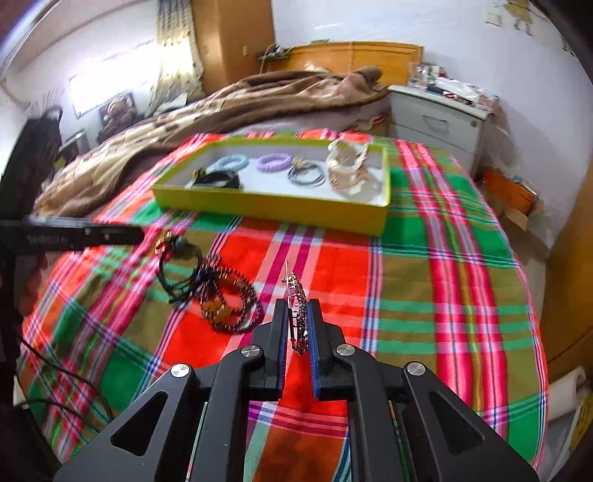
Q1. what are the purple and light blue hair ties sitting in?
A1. the yellow-green tray

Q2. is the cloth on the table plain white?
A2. no

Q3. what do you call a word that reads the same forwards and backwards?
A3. it's called a palindrome.

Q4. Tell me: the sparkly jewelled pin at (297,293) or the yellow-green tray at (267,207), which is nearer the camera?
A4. the sparkly jewelled pin

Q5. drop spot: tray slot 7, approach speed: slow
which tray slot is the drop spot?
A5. slot 7

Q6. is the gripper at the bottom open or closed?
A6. nearly closed, around a shiny clip

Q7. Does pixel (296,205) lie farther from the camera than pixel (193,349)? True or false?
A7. true

